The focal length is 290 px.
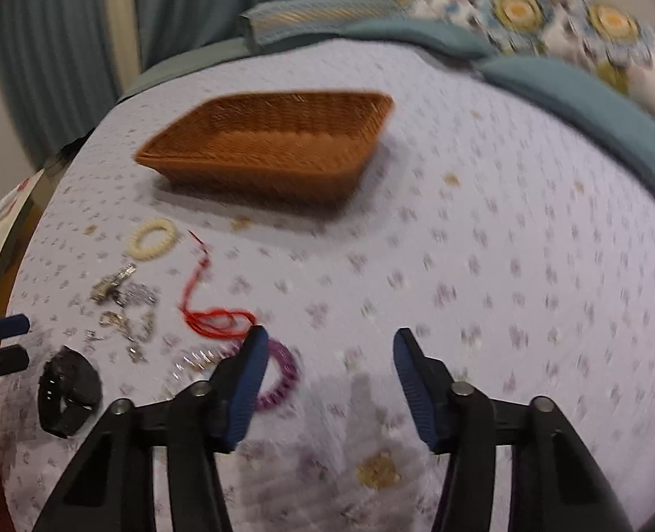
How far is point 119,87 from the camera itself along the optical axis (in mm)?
1398

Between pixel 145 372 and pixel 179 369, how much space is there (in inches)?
1.20

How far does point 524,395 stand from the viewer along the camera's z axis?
140mm

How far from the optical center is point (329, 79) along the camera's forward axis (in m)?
0.564

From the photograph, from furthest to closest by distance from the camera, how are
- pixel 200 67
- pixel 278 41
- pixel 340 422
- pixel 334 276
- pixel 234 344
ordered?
1. pixel 200 67
2. pixel 278 41
3. pixel 334 276
4. pixel 234 344
5. pixel 340 422

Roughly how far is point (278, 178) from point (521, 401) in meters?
0.249

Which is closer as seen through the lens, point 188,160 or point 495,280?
point 495,280

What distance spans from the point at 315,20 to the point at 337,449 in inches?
52.04

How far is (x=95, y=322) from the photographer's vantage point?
19.6cm

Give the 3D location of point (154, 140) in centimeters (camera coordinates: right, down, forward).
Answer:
(-22.8, -16.3, 30.4)

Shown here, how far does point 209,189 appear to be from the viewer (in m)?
0.310

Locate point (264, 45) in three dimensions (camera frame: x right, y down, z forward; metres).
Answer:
(-0.255, -0.872, 0.883)

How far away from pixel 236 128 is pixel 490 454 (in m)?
0.462

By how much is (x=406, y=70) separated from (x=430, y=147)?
42.3 centimetres

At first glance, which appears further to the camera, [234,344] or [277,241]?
[277,241]

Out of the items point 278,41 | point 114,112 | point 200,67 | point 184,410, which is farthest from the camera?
point 200,67

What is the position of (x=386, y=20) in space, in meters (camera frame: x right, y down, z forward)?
(0.202, -0.852, 0.720)

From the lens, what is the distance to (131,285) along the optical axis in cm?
22.3

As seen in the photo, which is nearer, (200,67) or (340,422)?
(340,422)

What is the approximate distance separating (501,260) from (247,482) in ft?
0.807

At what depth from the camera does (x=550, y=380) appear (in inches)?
5.58

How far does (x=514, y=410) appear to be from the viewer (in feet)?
0.223

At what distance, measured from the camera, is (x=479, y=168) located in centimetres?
31.1
